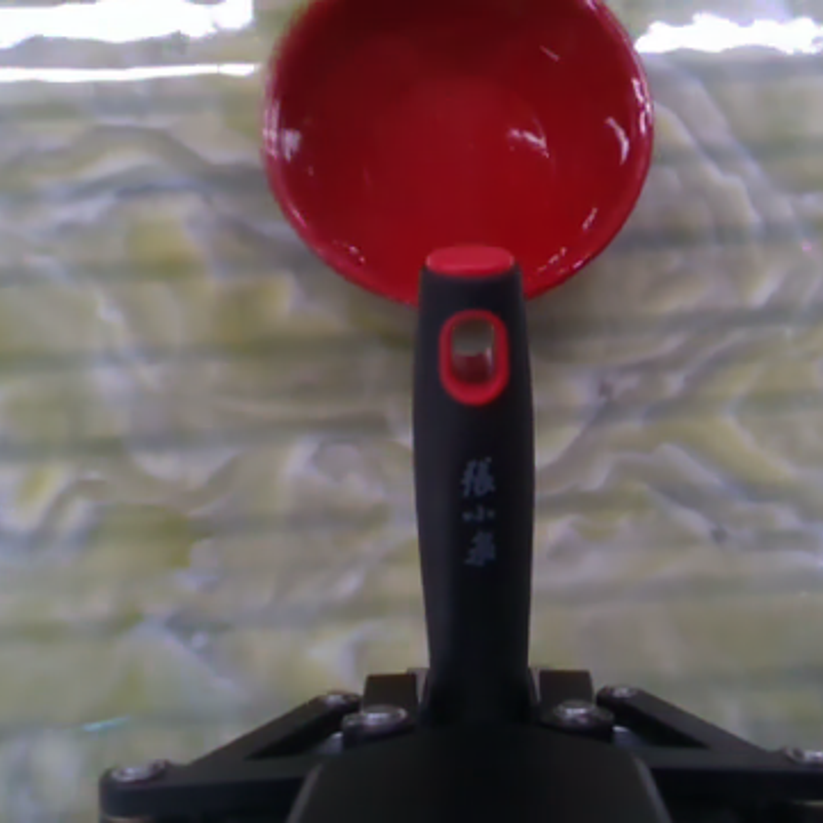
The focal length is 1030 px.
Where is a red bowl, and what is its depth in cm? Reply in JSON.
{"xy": [458, 117], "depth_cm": 47.5}
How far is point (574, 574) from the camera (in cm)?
45.3
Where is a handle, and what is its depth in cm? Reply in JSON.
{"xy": [474, 661], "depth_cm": 14.6}
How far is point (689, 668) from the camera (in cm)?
44.7
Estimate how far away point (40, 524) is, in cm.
45.2
